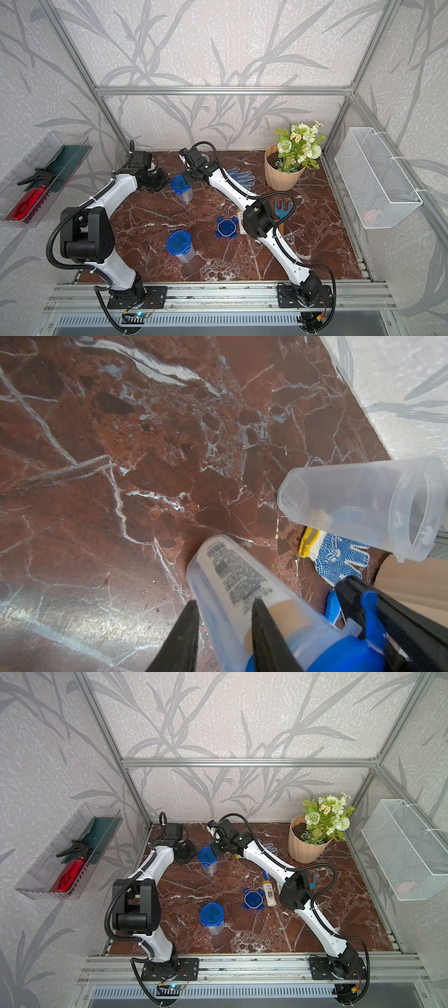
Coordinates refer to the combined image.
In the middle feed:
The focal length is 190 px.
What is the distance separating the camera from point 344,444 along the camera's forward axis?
32.1cm

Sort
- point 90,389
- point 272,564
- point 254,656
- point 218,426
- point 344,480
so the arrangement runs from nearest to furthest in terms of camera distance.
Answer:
point 254,656, point 90,389, point 344,480, point 218,426, point 272,564

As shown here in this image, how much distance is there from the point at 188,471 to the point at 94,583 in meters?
0.128

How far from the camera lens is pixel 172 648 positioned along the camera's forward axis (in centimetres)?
6.6

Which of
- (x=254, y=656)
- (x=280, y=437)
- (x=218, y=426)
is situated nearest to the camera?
(x=254, y=656)

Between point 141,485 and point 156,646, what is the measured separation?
16.1cm

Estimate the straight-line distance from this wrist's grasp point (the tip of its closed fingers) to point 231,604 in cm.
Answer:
3.8

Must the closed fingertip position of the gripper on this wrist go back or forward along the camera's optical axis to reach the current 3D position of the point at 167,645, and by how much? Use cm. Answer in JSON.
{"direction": "back", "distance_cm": 2.8}

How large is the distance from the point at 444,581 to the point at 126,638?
0.525m

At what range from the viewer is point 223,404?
0.677ft

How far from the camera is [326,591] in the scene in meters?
0.346

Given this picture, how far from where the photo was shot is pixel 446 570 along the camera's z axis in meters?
0.355

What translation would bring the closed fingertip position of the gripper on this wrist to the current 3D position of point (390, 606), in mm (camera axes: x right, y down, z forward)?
(104, 10, 22)

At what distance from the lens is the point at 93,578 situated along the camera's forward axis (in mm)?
166

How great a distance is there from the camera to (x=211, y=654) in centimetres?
23.7

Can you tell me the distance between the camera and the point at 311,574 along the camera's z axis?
317 millimetres

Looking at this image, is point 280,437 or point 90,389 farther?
point 280,437

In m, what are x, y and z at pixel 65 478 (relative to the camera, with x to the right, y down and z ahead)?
(-0.126, -0.019, 0.149)

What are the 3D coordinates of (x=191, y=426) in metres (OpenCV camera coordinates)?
(-0.033, -0.074, 0.193)

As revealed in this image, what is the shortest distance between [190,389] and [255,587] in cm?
18.0

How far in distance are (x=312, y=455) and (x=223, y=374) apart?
0.561ft

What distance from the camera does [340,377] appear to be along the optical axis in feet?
0.975

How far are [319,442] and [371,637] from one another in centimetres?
24.3

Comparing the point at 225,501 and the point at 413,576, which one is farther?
the point at 413,576

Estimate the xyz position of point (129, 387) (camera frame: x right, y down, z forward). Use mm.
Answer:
(-82, -95, 163)

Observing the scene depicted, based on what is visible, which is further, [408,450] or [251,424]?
[408,450]

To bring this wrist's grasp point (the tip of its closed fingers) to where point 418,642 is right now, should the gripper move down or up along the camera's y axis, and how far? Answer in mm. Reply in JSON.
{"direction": "down", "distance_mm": 20}
